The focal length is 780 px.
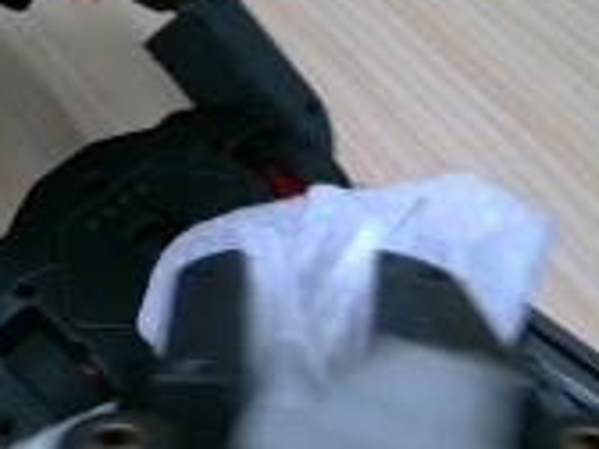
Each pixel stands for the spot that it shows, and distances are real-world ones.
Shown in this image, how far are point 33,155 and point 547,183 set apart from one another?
125 mm

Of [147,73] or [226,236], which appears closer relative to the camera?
[226,236]

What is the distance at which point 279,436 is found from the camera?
7.0cm

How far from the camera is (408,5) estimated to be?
23.5 centimetres

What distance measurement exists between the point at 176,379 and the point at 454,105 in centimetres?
15.5

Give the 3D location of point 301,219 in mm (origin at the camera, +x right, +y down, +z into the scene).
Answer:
(0, -1, 100)

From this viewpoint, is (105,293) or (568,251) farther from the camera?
(568,251)

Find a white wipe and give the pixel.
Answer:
(369, 276)

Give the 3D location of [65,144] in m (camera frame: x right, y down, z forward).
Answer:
(-0.057, -0.020, 0.186)

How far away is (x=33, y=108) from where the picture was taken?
19.3 centimetres

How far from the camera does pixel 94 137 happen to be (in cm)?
18.9

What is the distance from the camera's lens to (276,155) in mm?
148

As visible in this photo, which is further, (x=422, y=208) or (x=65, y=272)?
(x=65, y=272)

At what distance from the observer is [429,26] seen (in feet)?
0.756

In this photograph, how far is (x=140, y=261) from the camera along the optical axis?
12.2 centimetres

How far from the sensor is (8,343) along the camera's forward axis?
0.123 metres

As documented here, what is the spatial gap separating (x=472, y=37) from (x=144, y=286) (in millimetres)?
150
